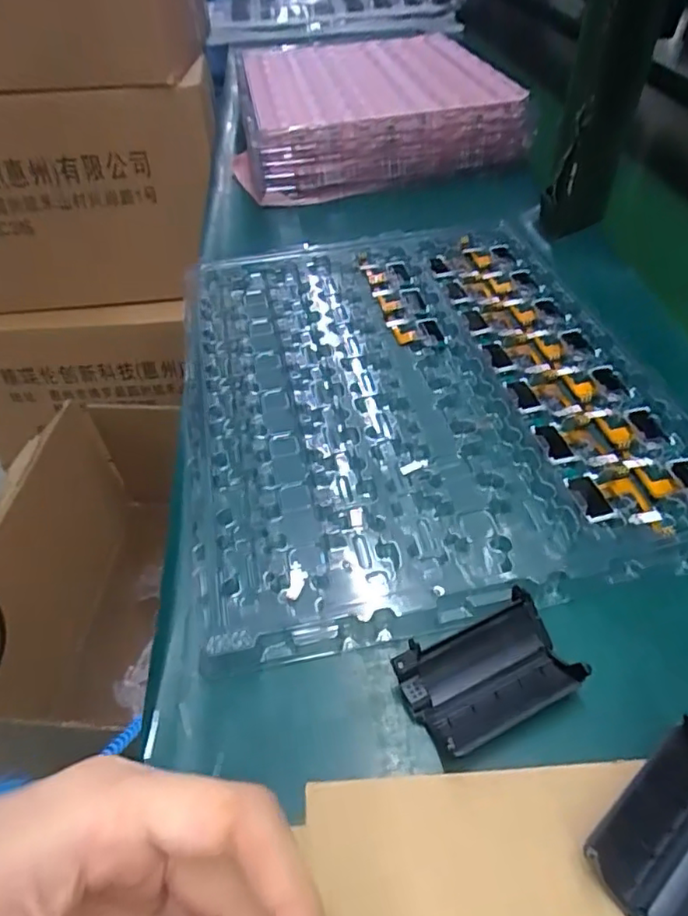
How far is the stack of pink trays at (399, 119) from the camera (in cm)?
74.1
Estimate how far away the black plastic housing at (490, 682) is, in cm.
26.0
